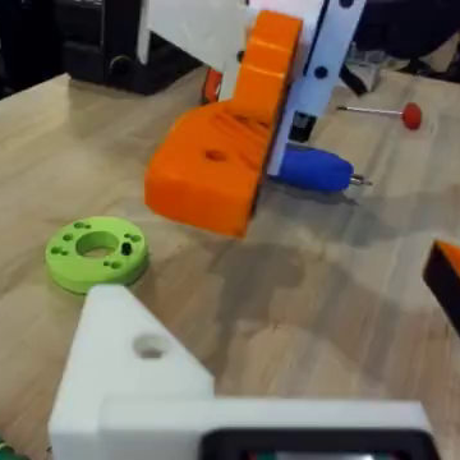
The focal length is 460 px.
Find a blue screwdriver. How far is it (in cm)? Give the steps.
Pixel: (316, 170)
Opposite edges: (320, 191), (328, 152)
Size in pixels = √((328 − 320)² + (191 − 152)²) = 40 px
True size ≈ 4.3 cm
Distance = focal length × true size / size in pixels = 460 × 4.3 / 40 = 49.5 cm
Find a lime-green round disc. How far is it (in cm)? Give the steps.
Pixel: (83, 267)
Opposite edges: (48, 263), (145, 243)
Size in pixels = √((145 − 48)² + (263 − 243)²) = 99 px
True size ≈ 8.4 cm
Distance = focal length × true size / size in pixels = 460 × 8.4 / 99 = 39.0 cm
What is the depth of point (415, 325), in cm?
38.1
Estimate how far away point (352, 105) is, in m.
0.75
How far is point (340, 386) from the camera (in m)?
0.33
